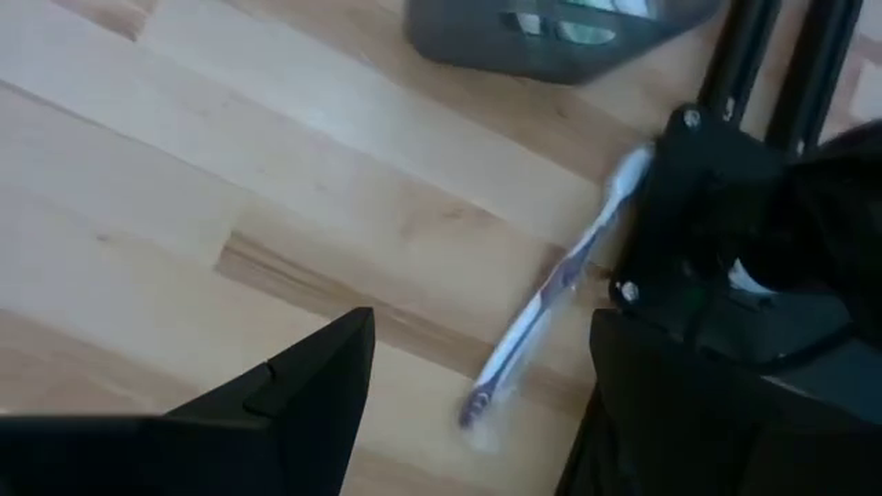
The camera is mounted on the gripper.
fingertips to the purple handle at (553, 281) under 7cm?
no
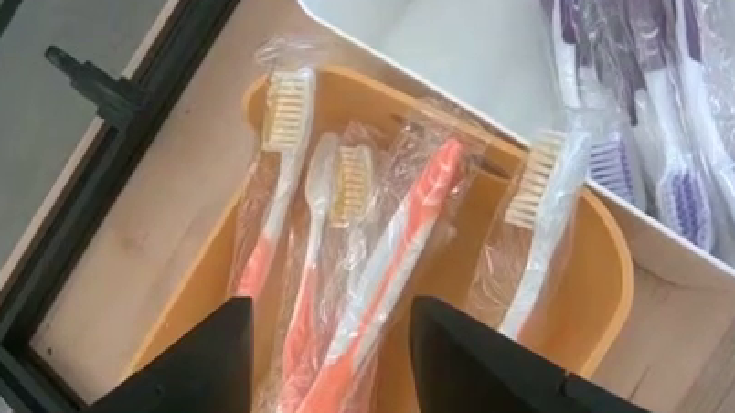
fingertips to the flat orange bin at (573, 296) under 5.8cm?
no
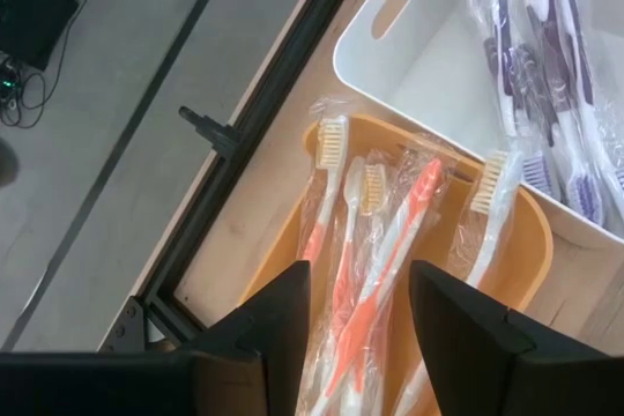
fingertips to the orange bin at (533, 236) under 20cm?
yes
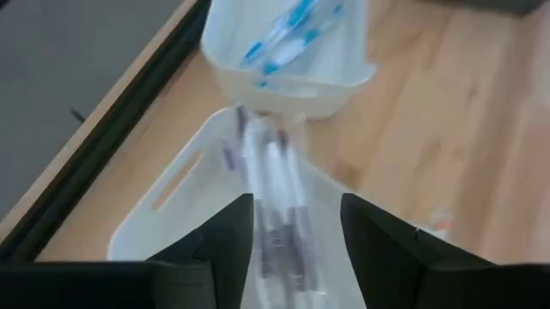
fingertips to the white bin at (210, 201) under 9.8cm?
no
